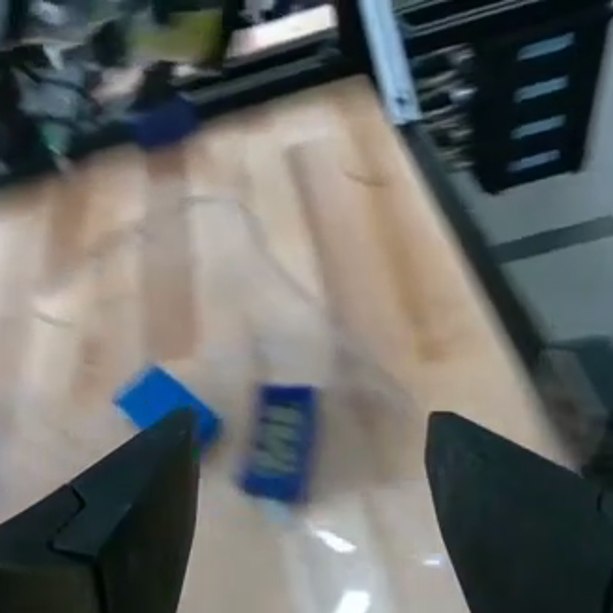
[request] By how much should the gripper move forward to bring its tips level with the blue block seen at (x=279, y=466)?
[reply] 177mm.
[request] you need to point at the blue block seen at (x=279, y=466) - up or down in your camera picture?
[reply] Down.
